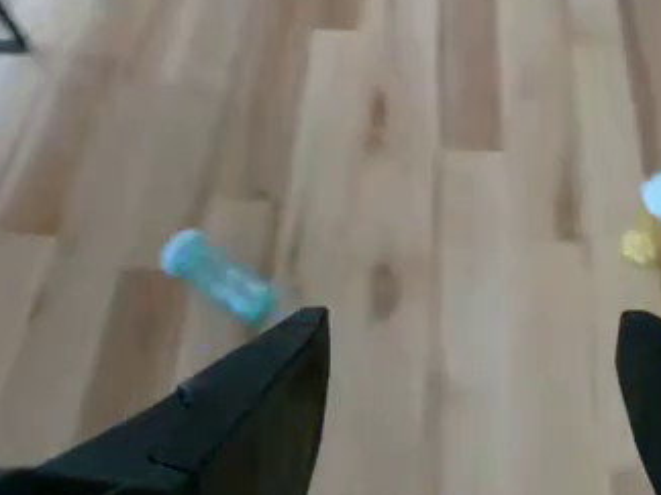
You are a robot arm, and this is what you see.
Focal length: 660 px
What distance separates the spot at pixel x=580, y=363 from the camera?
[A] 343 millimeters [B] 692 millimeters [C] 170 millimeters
A
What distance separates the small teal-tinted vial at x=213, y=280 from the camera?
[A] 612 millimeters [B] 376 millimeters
B
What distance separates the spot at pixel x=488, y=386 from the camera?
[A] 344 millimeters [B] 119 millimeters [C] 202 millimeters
A
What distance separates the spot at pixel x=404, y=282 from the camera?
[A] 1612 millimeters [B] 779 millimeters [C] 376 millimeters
C
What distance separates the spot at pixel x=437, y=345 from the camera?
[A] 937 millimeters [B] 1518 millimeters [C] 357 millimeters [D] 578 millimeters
C
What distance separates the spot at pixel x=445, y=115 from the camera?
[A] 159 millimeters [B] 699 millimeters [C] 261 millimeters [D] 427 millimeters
D
